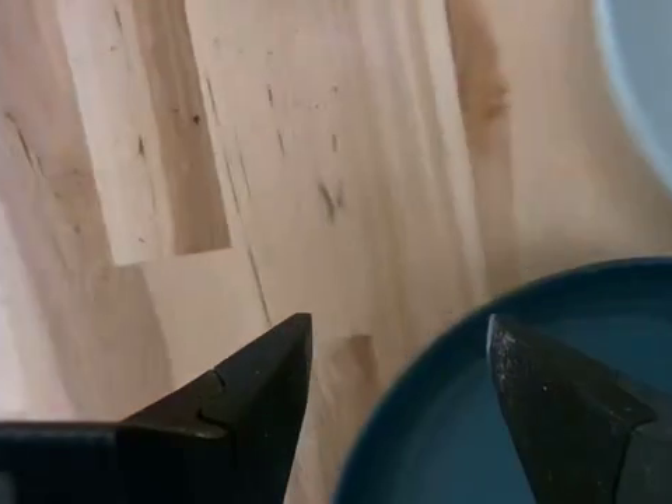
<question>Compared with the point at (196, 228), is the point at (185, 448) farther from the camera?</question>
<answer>Nope.</answer>
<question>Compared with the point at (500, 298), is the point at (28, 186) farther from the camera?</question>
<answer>Yep.</answer>
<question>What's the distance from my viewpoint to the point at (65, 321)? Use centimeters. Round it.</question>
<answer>Looks like 18 centimeters.</answer>
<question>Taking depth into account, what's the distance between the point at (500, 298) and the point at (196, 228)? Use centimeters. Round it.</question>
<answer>It's about 11 centimeters.</answer>
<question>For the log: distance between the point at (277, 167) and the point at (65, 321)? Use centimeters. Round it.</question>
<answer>Somewhere around 10 centimeters.</answer>
